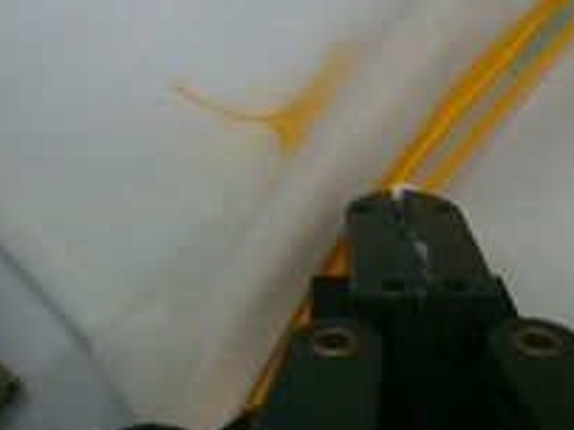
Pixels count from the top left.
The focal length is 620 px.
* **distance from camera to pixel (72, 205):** 16.2 cm.
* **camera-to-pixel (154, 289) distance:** 14.9 cm.
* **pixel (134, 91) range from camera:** 17.8 cm.
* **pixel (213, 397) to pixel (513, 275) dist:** 7.5 cm.
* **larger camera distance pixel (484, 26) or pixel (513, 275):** Pixel (484, 26).
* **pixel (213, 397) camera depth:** 11.4 cm.
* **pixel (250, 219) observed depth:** 15.4 cm.
